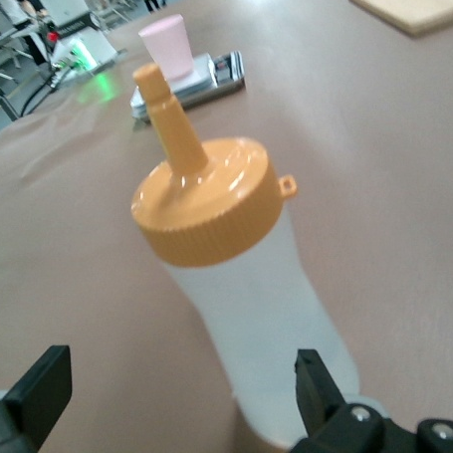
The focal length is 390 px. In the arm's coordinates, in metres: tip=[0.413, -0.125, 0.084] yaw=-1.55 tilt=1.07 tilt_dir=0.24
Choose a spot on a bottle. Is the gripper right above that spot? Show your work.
Bottle: at (208, 209)
Spot straight below the gripper: (252, 437)
Error right in the image ≈ 0.037 m, ignoring height (the point only appears left of the landing spot because of the viewpoint)
Error up in the image ≈ 0.001 m
Image right, in the arm's axes = (cos(yaw), sin(yaw)) = (cos(-1.55), sin(-1.55)) = (0.021, -1.000)
Image up, in the arm's axes = (-sin(yaw), cos(yaw)) = (1.000, 0.021)
Move = error right × image right + error up × image up = 0.037 × (0.021, -1.000) + 0.001 × (1.000, 0.021) = (0.002, -0.037) m
Goal = tip + move = (0.413, -0.125) + (0.002, -0.037) = (0.415, -0.162) m
Length of the move = √(0.002² + (-0.037)²) = 0.037 m
Lined up (within 0.02 m)? 0.037 ≥ 0.02, so no
